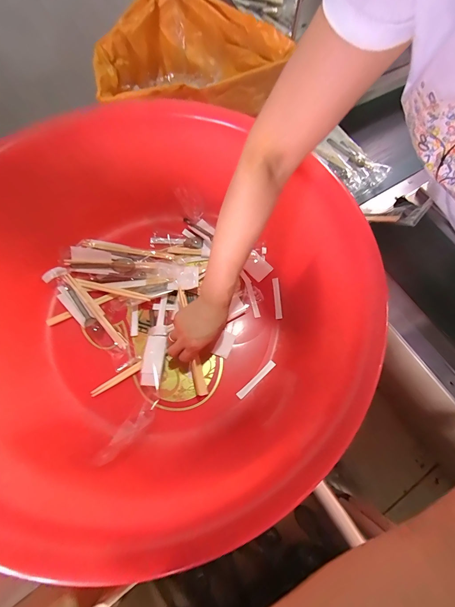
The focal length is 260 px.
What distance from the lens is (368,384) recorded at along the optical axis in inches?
11.62

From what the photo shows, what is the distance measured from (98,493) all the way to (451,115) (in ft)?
1.650

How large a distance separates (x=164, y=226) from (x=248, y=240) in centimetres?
30.5

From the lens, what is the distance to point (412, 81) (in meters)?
0.251

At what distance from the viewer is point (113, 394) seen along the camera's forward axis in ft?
1.535

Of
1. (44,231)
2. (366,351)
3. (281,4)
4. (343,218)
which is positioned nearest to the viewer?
(366,351)

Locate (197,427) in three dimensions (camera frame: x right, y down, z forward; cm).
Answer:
(-5.0, 21.0, 45.1)

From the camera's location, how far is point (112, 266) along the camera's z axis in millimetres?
537

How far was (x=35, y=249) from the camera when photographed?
0.510m

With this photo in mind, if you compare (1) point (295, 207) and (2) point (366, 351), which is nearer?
(2) point (366, 351)

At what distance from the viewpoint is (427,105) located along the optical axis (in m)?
0.221

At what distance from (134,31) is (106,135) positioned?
0.473 m

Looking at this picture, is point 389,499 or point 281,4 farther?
point 281,4

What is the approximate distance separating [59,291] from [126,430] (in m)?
0.296

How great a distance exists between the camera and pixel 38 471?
12.61 inches

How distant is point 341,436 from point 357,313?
0.525 ft

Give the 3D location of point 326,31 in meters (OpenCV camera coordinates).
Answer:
(0.091, -0.247, 0.235)

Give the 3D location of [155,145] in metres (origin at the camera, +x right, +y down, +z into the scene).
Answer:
(-0.130, -0.286, 0.474)

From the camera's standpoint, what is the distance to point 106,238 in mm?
570

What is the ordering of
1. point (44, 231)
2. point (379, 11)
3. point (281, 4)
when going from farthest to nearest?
1. point (281, 4)
2. point (44, 231)
3. point (379, 11)

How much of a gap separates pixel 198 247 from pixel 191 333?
239 millimetres

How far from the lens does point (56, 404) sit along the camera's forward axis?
1.388 ft

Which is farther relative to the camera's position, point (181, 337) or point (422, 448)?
point (422, 448)
